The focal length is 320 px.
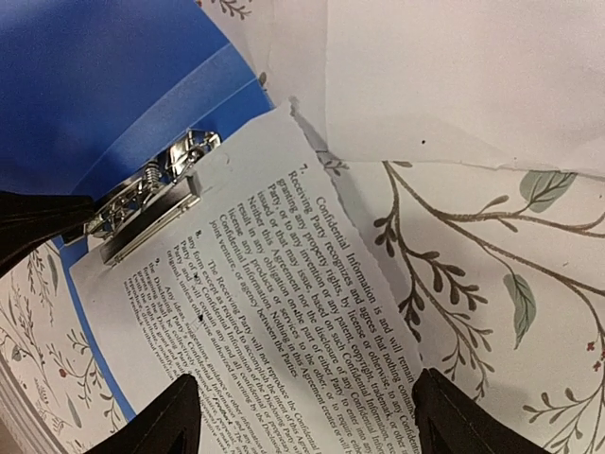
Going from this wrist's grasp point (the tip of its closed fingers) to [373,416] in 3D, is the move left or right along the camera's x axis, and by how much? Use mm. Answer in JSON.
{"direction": "right", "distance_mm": 26}

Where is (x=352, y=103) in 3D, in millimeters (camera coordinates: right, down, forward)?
(17, -42, 106)

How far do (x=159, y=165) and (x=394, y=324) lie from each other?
0.374 ft

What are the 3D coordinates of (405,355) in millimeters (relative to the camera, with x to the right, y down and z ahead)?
(36, 46, 104)

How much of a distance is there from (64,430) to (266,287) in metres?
0.24

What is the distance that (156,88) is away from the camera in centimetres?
12.3

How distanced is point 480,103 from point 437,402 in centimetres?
9.5

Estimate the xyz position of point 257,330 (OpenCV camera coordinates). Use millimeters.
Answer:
(-18, 41, 119)

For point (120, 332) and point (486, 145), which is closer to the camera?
point (486, 145)

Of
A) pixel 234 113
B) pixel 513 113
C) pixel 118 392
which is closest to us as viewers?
pixel 513 113

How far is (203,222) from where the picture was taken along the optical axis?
12.4cm

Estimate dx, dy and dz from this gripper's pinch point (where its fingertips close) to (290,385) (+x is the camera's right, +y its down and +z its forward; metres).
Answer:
(-0.007, 0.011, 0.023)

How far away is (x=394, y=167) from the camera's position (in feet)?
0.34

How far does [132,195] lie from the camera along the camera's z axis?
130 mm

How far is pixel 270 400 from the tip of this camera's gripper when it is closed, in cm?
3.6

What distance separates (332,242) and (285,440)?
0.290 ft

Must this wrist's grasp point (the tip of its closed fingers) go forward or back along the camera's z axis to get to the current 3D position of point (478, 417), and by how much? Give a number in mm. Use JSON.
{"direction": "back", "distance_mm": 33}

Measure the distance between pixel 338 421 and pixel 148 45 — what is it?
6.62 inches

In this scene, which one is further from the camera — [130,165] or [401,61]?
[130,165]

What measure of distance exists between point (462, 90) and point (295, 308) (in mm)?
98

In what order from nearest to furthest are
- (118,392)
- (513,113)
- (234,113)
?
(513,113) → (234,113) → (118,392)

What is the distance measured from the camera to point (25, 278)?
0.589 ft

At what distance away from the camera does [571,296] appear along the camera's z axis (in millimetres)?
86

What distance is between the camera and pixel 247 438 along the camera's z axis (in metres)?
0.12

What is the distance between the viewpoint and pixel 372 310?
0.353 ft

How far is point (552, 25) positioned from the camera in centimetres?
8.1
